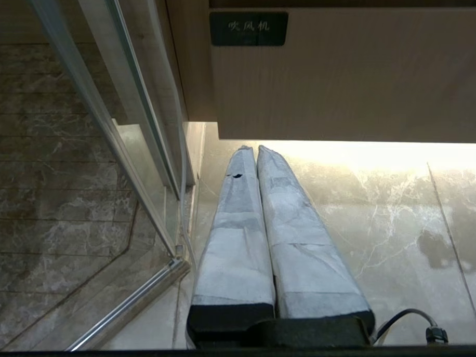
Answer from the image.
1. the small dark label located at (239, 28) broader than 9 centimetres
no
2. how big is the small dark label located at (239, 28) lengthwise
about 10.1 centimetres
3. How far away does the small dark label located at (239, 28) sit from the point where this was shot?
about 45.3 centimetres
